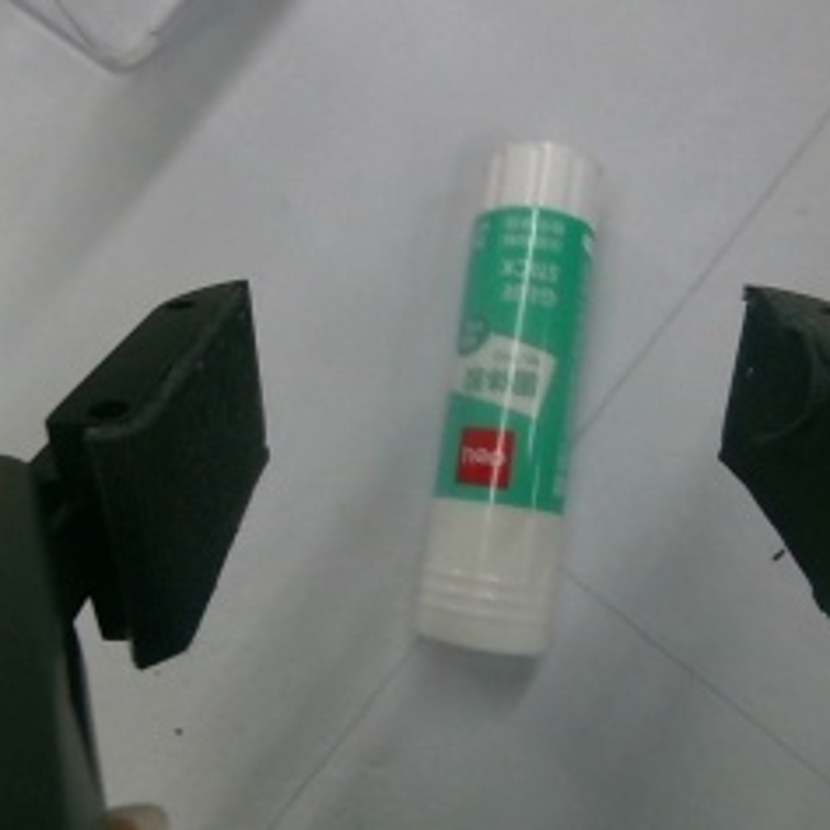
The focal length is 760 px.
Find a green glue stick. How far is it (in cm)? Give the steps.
Pixel: (488, 583)
Edges: (479, 650), (553, 144)
Apparent size = √((553 - 479)² + (650 - 144)²) = 511 px
Actual size ≈ 9.4 cm
Depth = focal length · actual size / apparent size = 760 · 9.4 / 511 = 14.0 cm
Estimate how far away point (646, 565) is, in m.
0.155
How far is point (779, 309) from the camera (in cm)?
10.0
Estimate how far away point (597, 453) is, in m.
0.159
